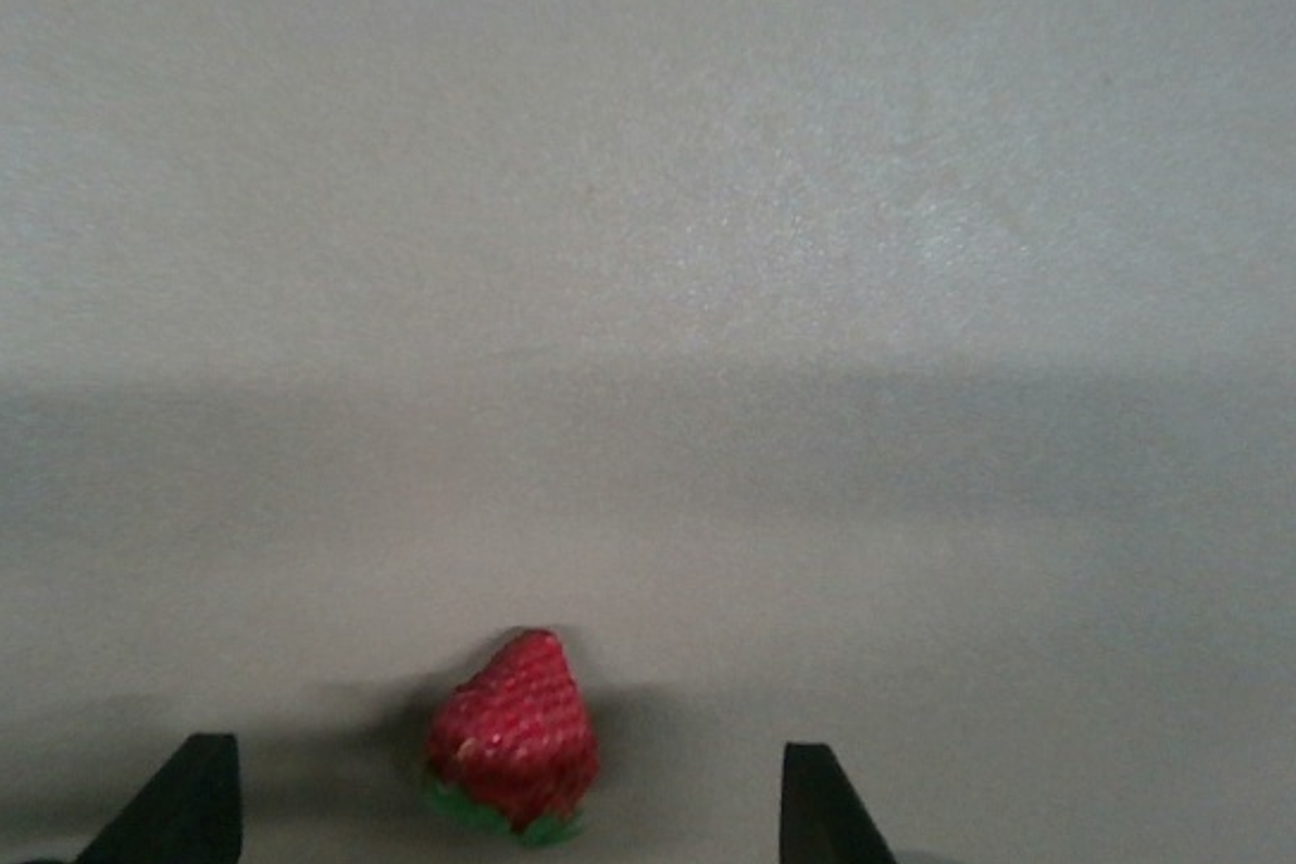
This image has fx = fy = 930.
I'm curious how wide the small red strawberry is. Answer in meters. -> 0.030
